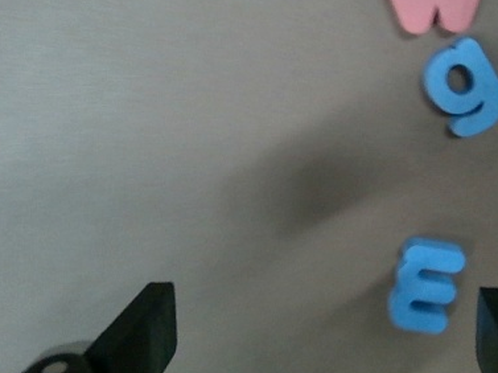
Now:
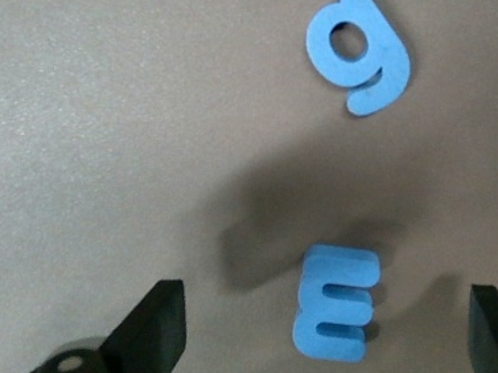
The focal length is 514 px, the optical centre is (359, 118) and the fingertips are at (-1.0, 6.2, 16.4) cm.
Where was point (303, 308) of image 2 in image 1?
[400, 288]
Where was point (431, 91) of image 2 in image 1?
out of view
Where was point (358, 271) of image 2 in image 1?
[447, 260]
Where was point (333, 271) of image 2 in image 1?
[427, 259]
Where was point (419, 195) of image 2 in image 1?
out of view
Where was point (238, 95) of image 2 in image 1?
[362, 114]
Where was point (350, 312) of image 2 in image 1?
[438, 293]
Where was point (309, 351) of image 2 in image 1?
[402, 323]
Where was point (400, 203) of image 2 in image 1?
[484, 207]
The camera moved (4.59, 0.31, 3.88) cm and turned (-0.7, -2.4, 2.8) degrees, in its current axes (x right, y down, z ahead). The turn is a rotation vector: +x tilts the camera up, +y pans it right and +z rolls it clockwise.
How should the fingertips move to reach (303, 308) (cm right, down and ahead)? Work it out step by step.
In image 1: (400, 288)
Lens distortion: small
Corrected for the turn = (400, 288) rotated by (0.7, 2.4, -2.8) degrees = (430, 279)
Disparity in x = 430 − 303 = 127 px
Pixels from centre = 430 − 359 = 71 px
Depth = (focal length × move right − pixels from centre × move ahead) / disparity = (514 × 4.59 − 71 × 3.88) / 127 = (2359.26 − 275.48) / 127 = 2083.78 / 127 = 16.4 cm
Right of the camera = (x − centre x) × depth / focal length = (303 − 359) × 16.4 / 514 = -1.8 cm
Down from the camera = (y − centre y) × depth / focal length = (308 − 118) × 16.4 / 514 = 6.1 cm
From the fingertips = (right, down, depth) − fingertips = (-1.8, 6.1, 16.4) − (-1.0, 6.2, 16.4) = (-0.8, -0.1, 0.0) cm
Between the fingers? yes
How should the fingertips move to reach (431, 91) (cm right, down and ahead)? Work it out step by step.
In image 1: out of view, so can't triangulate
Estimated depth ≈ 15.3 cm
Right of the camera = (x − centre x) × depth / focal length = (431 − 359) × 15.3 / 514 = 2.1 cm
Down from the camera = (y − centre y) × depth / focal length = (91 − 118) × 15.3 / 514 = -0.8 cm
From the fingertips = (right, down, depth) − fingertips = (2.1, -0.8, 15.3) − (-1.0, 6.2, 16.4) = (3.1, -7.0, -1.1) cm
Between the fingers? no
